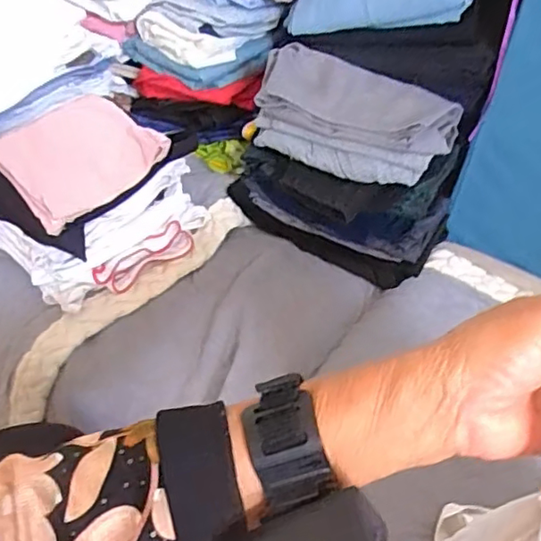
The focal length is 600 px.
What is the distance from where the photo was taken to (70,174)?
698mm

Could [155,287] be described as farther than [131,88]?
No

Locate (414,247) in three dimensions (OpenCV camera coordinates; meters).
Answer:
(0.182, -0.028, 0.754)

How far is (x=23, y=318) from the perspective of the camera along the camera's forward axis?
70.8 centimetres

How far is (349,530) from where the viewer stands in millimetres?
254

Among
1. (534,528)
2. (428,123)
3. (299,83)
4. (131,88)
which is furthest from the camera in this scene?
(131,88)

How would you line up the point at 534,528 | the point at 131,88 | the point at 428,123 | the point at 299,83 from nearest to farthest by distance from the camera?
the point at 534,528, the point at 428,123, the point at 299,83, the point at 131,88

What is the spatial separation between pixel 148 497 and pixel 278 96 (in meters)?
0.566

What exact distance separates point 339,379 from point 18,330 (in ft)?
1.711

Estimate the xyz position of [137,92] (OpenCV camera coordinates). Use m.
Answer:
(-0.214, -0.287, 0.988)

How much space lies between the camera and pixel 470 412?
27.5cm

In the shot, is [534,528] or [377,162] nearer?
[534,528]

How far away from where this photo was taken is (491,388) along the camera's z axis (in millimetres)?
270

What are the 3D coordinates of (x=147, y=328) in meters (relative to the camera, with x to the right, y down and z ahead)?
(-0.144, 0.068, 0.704)

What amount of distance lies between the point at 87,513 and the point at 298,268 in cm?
53.2

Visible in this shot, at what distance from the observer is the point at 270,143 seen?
2.560ft

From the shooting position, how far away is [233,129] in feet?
2.993

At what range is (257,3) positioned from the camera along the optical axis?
91.0 cm

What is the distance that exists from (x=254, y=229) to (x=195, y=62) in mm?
281

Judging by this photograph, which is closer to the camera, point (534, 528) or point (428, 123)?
point (534, 528)

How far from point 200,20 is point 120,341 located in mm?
489

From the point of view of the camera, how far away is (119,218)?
2.417 ft

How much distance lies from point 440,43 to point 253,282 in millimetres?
386
